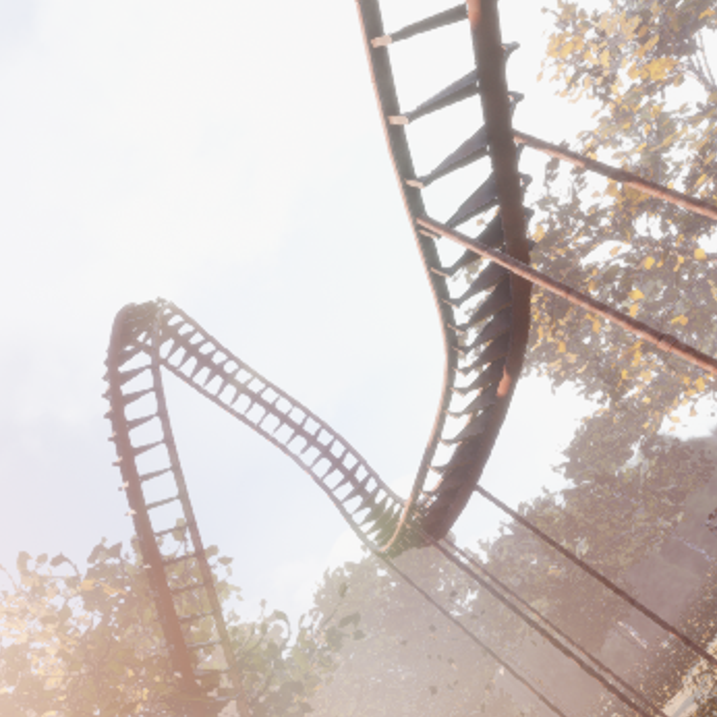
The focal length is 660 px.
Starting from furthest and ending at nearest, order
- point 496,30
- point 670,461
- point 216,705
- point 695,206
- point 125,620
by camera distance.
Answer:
point 670,461 > point 125,620 > point 216,705 > point 695,206 > point 496,30

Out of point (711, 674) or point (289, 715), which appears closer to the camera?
point (289, 715)

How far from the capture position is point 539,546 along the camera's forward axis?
266 feet

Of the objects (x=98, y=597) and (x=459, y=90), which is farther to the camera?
(x=98, y=597)

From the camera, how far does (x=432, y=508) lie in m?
17.6

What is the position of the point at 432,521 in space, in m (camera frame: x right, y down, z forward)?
(1.90, 4.55, 18.35)

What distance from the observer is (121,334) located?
21876 mm

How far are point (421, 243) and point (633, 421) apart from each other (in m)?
68.9

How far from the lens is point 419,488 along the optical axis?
55.2 ft

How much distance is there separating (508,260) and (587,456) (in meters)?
71.5

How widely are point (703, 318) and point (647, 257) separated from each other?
24387 millimetres

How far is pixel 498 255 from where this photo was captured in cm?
991

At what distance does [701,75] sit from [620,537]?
4313 cm

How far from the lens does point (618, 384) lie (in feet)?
162

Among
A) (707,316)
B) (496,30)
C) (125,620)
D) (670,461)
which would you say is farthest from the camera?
(670,461)

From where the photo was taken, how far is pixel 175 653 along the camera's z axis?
19.8m

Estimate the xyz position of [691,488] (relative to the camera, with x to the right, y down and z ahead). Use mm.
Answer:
(33839, 13966, 73518)

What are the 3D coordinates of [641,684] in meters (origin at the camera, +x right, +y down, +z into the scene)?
(17.37, 20.68, 42.76)

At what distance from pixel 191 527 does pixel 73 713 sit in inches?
267

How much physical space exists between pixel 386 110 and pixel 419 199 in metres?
1.51

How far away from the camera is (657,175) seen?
5441cm

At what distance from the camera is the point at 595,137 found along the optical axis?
5152 centimetres

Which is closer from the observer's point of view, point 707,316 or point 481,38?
point 481,38
